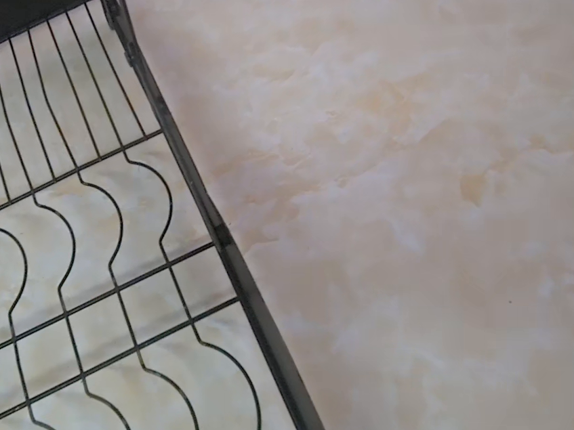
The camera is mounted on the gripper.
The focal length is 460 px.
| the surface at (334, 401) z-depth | 11 inches |
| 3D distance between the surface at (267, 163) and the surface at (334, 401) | 6 inches |
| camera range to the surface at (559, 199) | 13 inches |
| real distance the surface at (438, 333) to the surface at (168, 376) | 6 inches |
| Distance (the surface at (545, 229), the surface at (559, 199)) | 1 inch |
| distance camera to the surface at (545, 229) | 13 inches |
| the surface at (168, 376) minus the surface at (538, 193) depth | -3 inches |
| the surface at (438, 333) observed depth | 12 inches |
